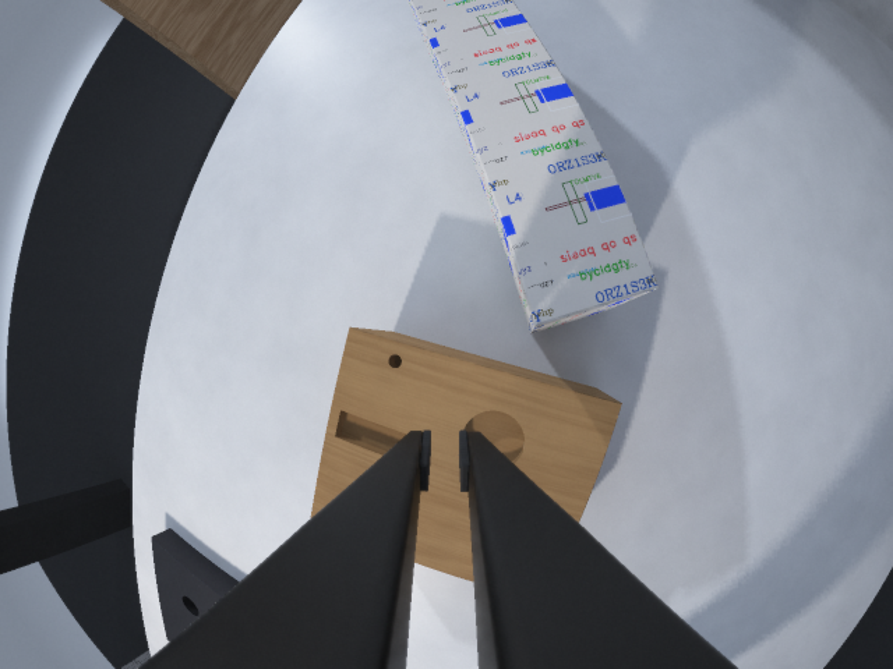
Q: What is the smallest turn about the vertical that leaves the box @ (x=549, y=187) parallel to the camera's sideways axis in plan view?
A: Roughly 74°
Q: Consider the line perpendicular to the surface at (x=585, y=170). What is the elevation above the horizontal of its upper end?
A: Roughly 90°
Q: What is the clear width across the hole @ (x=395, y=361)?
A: Roughly 0.6 cm
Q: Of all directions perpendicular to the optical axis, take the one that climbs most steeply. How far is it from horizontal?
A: Roughly 12°
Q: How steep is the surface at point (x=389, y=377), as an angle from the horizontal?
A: Roughly 0°
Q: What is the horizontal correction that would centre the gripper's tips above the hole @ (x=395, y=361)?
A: Roughly 4.0 cm
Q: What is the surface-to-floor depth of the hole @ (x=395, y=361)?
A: Roughly 0.8 cm
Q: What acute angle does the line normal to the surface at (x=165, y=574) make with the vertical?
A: Roughly 0°
